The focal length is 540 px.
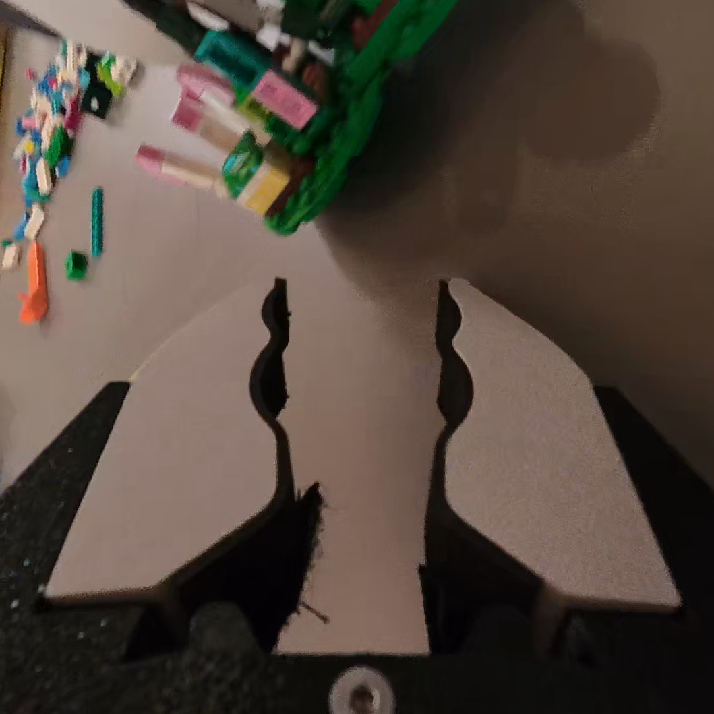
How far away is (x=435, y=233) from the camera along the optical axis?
156mm

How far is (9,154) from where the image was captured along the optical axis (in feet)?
1.683

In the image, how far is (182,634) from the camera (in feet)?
0.221

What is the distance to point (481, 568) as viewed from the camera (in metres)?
0.070

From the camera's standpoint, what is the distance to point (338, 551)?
16.3 cm

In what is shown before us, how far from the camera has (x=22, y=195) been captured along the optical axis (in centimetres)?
45.4

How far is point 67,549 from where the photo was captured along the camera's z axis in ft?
0.223

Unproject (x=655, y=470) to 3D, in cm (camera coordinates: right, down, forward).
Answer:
(4.3, 1.6, 7.9)

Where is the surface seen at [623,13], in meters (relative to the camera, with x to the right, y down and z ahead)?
(0.065, -0.084, 0.127)

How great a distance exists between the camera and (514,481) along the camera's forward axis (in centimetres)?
7.7

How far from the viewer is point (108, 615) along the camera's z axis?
6.2 centimetres

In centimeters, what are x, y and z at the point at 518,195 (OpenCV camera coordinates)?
(4.2, -4.3, 13.9)
